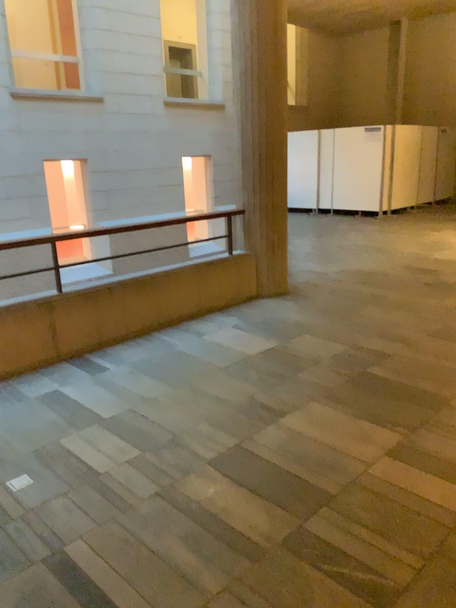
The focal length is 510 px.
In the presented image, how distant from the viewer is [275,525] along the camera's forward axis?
2055mm

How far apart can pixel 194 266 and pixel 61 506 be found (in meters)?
2.86

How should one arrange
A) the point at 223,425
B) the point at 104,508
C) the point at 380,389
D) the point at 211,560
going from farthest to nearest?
the point at 380,389
the point at 223,425
the point at 104,508
the point at 211,560

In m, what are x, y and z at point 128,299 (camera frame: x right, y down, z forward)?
(-0.83, 0.02, 4.24)

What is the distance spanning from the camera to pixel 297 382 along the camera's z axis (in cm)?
333

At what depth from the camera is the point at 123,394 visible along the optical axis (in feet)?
10.7

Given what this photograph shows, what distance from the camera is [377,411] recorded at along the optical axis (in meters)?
2.93

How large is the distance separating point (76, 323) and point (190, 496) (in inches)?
81.3

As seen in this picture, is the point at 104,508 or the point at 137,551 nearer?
the point at 137,551

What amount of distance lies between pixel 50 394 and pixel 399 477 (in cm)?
218

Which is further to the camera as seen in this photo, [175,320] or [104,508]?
[175,320]

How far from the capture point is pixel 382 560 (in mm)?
1848

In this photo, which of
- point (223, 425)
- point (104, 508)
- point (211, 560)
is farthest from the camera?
point (223, 425)

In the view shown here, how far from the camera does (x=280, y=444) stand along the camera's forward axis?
2.62 meters

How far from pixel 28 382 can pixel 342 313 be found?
2756mm

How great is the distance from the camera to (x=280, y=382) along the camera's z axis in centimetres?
334

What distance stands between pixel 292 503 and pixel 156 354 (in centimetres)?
195

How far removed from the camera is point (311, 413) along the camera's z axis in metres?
2.92

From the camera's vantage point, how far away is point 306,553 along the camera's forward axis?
190 cm

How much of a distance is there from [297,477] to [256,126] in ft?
11.9

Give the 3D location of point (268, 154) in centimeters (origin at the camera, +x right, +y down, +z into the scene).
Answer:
(40, -140, 494)

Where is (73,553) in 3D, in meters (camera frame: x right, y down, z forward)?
(-0.59, 0.98, 1.94)

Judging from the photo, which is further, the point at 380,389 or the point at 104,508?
the point at 380,389
